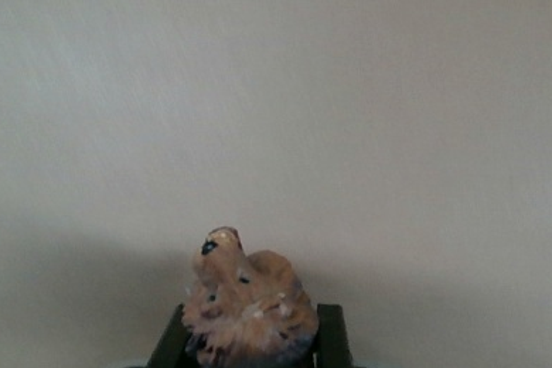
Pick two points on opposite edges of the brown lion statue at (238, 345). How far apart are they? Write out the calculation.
Actual size ≈ 3.0 cm
Opposite edges: (186, 345), (312, 345)
Apparent size = 312 - 186 = 126 px
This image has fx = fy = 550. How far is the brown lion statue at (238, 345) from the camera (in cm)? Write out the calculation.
Distance from the camera = focal length × actual size / apparent size = 550 × 3.0 / 126 = 13.1 cm
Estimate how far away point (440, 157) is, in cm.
22.0
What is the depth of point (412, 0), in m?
0.22
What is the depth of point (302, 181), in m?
0.21
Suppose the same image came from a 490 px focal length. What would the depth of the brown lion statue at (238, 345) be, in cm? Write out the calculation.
Distance from the camera = focal length × actual size / apparent size = 490 × 3.0 / 126 = 11.7 cm
